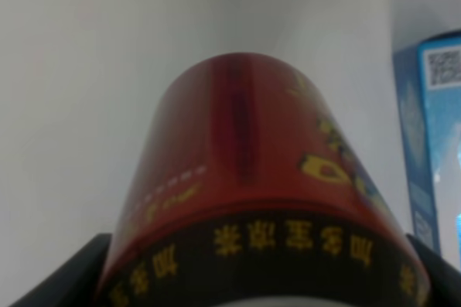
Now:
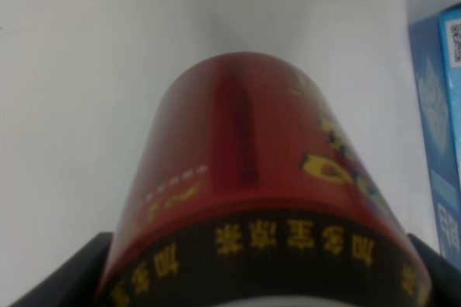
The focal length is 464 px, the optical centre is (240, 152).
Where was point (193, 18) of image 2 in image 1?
[202, 39]
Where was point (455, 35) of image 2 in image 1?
[431, 62]
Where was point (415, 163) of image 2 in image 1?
[396, 175]
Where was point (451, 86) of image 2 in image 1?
[427, 106]
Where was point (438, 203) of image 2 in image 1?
[416, 212]
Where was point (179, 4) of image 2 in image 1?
[190, 25]
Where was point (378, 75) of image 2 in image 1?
[365, 95]
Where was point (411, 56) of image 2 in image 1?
[394, 80]
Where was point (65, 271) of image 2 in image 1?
on the gripper
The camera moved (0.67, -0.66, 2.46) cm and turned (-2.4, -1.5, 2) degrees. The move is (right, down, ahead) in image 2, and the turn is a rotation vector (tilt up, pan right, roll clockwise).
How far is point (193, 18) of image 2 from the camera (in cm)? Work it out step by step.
In image 1: (202, 39)
Lens distortion: small
Without the rotation = (202, 39) rotated by (2.4, 1.5, -2) degrees = (210, 20)
Parallax in x = 210 − 193 = 17 px
Pixels from centre = 210 − 240 = -30 px
Depth = (focal length × move right − pixels from centre × move ahead) / parallax = (464 × 0.67 − (-30) × 2.46) / 17 = (310.88 − (-73.8)) / 17 = 384.68 / 17 = 22.6 cm
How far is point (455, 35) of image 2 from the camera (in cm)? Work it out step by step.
In image 1: (431, 62)
Lens distortion: small
Without the rotation = (431, 62) rotated by (2.4, 1.5, -2) degrees = (444, 34)
Parallax in x = 444 − 455 = -11 px
Pixels from centre = 444 − 240 = 204 px
Depth = (focal length × move right − pixels from centre × move ahead) / parallax = (464 × 0.67 − 204 × 2.46) / (-11) = (310.88 − 501.84) / (-11) = -190.96 / (-11) = 17.4 cm
